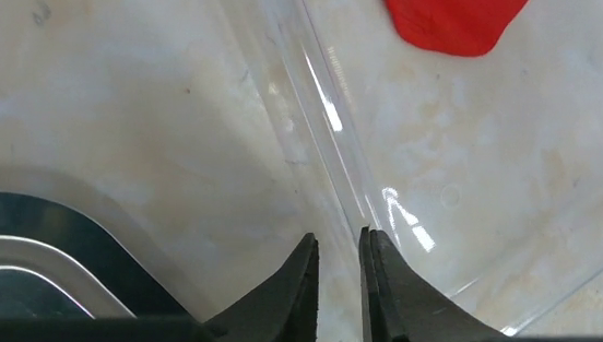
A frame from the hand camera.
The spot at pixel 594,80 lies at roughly 217 millimeters from the camera.
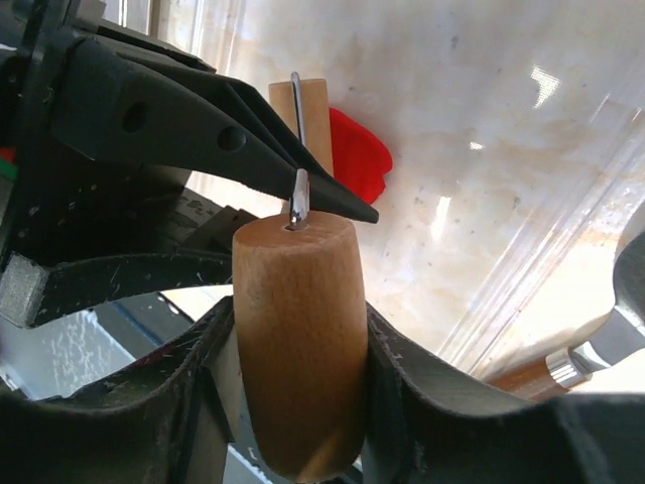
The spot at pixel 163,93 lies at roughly 99 millimeters from the camera.
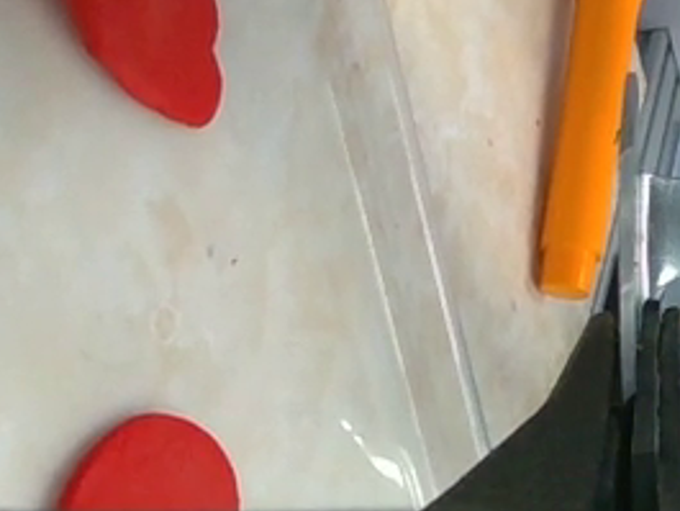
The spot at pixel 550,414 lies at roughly 107 millimeters from the camera.
